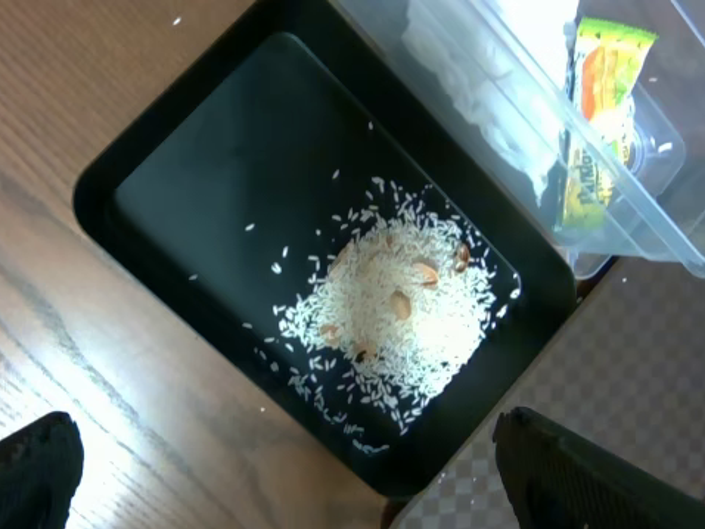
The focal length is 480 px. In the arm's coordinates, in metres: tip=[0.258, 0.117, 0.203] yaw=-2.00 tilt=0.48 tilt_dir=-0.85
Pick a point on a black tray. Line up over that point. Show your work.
Black tray: at (289, 109)
Going straight down, the gripper lands at: (214, 315)
Error right in the picture ≈ 0.047 m
Error up in the picture ≈ 0.132 m
Picture right, in the arm's axes = (cos(yaw), sin(yaw)) = (cos(-2.00), sin(-2.00)) = (-0.416, -0.909)
Picture up, in the arm's axes = (-sin(yaw), cos(yaw)) = (0.909, -0.416)
Move = error right * picture right + error up * picture up = 0.047 * (-0.416, -0.909) + 0.132 * (0.909, -0.416) = (0.100, -0.098) m
New position = tip + move = (0.258, 0.117) + (0.100, -0.098) = (0.358, 0.019) m
Distance to move = sqrt(0.100^2 + (-0.098)^2) = 0.140 m
Lined up before moving (within 0.02 m)? 0.140 >= 0.02, so no
